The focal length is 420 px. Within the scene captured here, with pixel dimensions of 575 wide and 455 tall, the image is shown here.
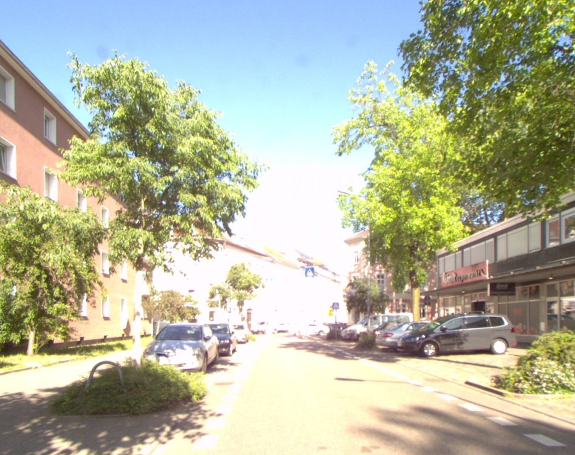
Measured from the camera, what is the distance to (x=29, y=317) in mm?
13830

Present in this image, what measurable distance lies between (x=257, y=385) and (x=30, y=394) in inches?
204

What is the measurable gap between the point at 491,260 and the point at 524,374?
788 inches

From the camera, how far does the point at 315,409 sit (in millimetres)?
7141

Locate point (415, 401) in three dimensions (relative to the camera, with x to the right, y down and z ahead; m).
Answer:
(2.63, 3.49, 7.95)

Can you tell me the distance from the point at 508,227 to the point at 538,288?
15.2 ft

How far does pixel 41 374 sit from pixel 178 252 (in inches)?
280

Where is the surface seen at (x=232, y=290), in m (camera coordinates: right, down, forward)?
(-4.45, 5.12, 33.25)

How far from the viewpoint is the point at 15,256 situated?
13117 millimetres

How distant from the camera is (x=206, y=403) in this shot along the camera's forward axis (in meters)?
8.06

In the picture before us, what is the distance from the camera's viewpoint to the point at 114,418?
243 inches

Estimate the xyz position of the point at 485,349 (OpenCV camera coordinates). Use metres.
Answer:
(8.07, 4.93, 16.37)

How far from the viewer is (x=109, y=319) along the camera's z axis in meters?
26.2

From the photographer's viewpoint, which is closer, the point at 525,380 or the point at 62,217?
the point at 62,217

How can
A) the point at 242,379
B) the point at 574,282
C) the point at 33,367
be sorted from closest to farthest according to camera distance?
the point at 242,379
the point at 33,367
the point at 574,282

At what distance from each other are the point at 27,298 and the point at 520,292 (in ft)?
79.1

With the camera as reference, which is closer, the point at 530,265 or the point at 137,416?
the point at 137,416

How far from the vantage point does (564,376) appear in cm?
784

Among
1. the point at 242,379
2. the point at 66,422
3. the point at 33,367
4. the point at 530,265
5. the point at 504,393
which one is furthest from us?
the point at 530,265

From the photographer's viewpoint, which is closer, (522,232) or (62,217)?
(62,217)

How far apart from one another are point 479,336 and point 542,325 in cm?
738

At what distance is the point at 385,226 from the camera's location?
833 inches

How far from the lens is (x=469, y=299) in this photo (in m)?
29.7
